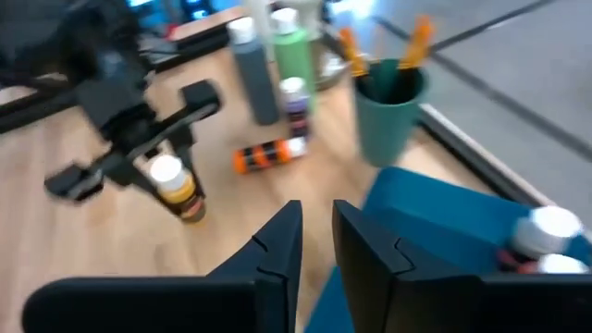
In a Cartesian frame with y pointing up over the image, would subtracting the y of the small orange bottle at column 268, row 154 from the y of the grey bottle at column 253, row 71 give a positive or negative number?
Answer: Positive.
Coming at the small orange bottle at column 268, row 154 from the side nearest the gripper: is that from the left or right in the image?
Answer: Right.
Nudging the small orange bottle at column 268, row 154 sideways with fingers on its left side in the camera's view: toward the gripper or away from the gripper?
Answer: Toward the gripper.
